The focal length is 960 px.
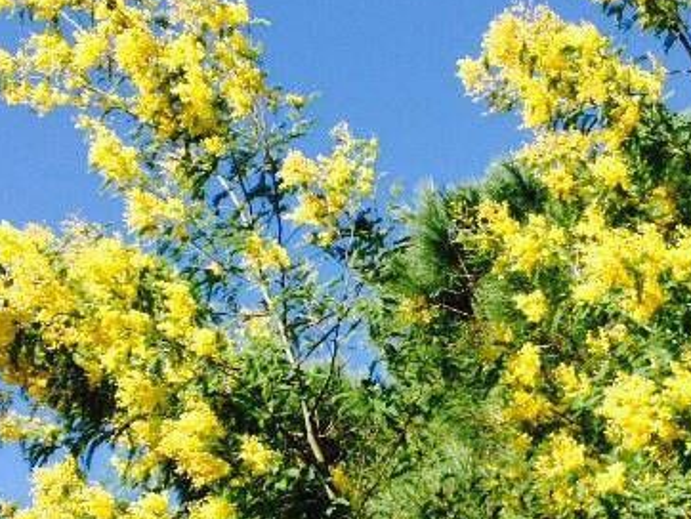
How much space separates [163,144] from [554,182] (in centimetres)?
194

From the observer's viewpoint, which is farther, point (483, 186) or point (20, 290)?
point (483, 186)

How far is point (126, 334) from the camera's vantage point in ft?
12.6

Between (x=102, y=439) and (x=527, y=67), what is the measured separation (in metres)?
2.62

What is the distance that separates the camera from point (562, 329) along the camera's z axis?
5.01 meters

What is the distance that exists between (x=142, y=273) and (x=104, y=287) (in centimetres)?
23

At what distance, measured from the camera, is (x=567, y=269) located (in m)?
4.80

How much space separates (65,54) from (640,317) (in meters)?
2.96

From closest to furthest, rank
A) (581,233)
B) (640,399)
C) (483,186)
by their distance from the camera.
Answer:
(640,399) → (581,233) → (483,186)

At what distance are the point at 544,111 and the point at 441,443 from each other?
70.3 inches

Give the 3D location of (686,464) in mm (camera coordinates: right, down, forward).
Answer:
(1376, 828, 3768)

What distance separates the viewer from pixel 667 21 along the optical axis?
4.54 meters

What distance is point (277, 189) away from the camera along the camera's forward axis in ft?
15.4

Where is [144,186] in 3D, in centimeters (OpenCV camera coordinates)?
(-95, -34, 469)

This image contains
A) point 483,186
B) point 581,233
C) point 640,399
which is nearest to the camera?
point 640,399

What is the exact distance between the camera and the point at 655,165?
4406mm

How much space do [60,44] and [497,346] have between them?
2.67 meters

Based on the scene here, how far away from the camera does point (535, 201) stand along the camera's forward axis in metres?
8.41

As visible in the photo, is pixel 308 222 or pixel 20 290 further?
pixel 308 222

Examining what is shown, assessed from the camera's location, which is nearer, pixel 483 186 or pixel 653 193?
pixel 653 193

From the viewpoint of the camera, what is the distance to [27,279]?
3.74m

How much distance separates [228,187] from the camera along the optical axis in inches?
187

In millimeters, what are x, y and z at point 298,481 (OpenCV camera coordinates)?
(-190, 914, 3906)
